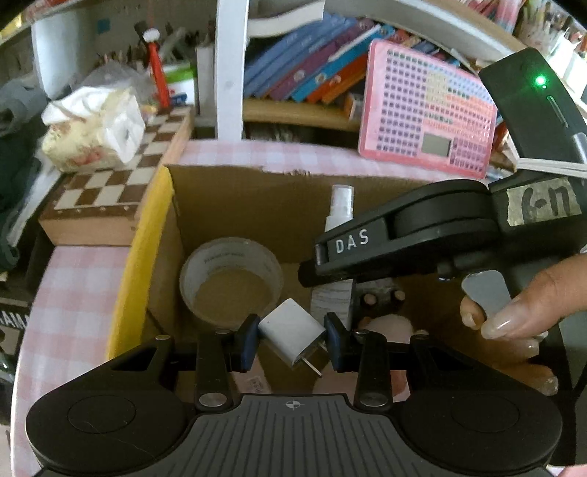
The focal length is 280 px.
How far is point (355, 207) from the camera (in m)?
0.219
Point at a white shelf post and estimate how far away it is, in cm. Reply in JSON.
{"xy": [229, 70], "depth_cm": 32.5}
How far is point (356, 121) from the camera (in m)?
0.434
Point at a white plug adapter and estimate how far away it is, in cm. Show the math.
Pixel: (292, 332)
Opposite edges: (281, 358), (315, 319)
Apparent size = sqrt((315 - 281)**2 + (358 - 319)**2) = 52 px
Physical size ~ 2.5 cm
Distance = focal length * physical size / apparent size = 280 * 2.5 / 52 = 13.5 cm
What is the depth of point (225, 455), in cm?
4.2
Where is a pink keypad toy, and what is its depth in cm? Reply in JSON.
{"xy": [426, 110], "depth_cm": 40.0}
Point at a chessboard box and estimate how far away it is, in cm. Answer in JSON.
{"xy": [117, 184], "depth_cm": 25.6}
